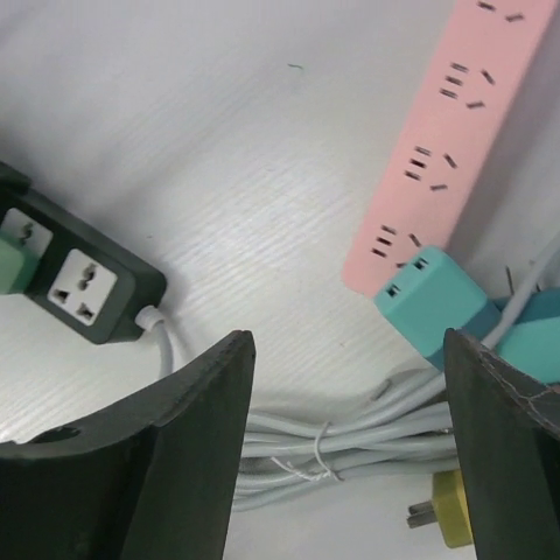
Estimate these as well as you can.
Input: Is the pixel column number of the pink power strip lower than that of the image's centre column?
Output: no
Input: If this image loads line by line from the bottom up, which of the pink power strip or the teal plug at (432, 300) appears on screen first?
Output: the teal plug
